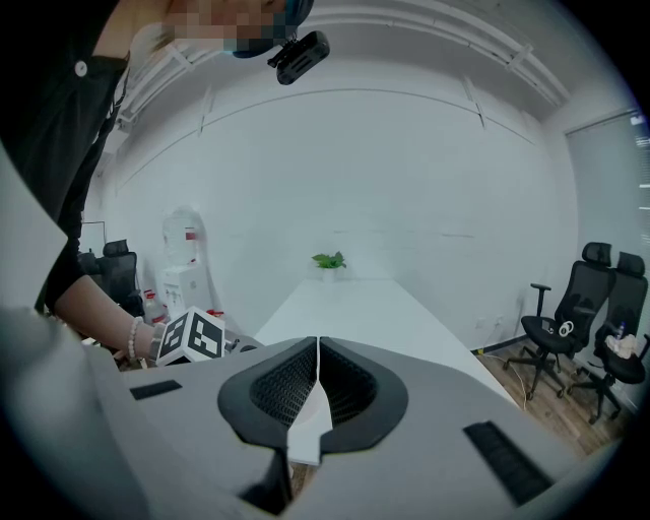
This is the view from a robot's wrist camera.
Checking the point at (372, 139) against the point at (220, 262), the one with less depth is the point at (372, 139).
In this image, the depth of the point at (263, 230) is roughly 1.003 m.
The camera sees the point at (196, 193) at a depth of 1.039 m.
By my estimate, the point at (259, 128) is 0.879 m from the camera.
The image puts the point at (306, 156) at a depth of 0.879 m.
